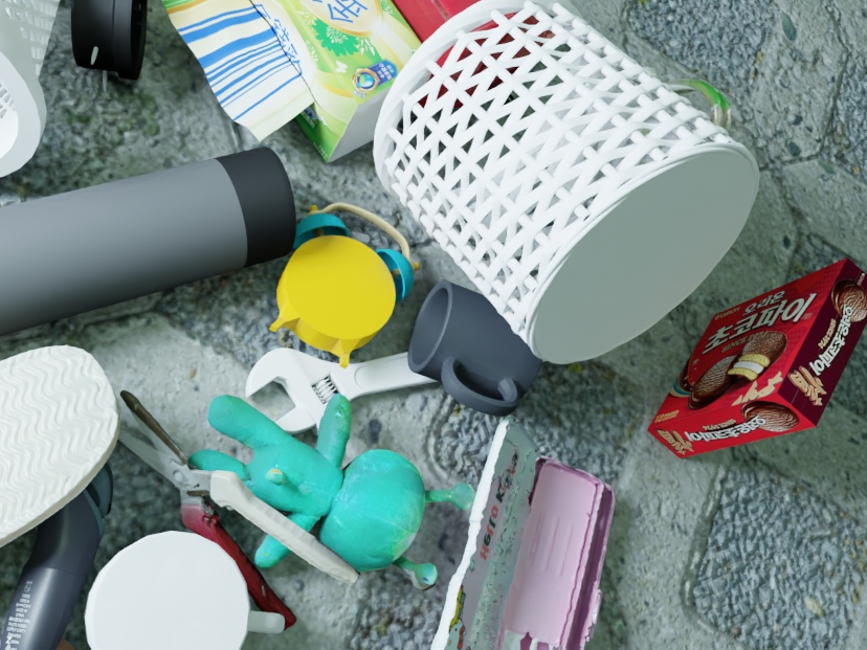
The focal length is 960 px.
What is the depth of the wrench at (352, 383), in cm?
73.5
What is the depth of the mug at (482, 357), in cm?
69.2
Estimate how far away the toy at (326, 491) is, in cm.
65.3
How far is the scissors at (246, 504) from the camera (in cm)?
62.6
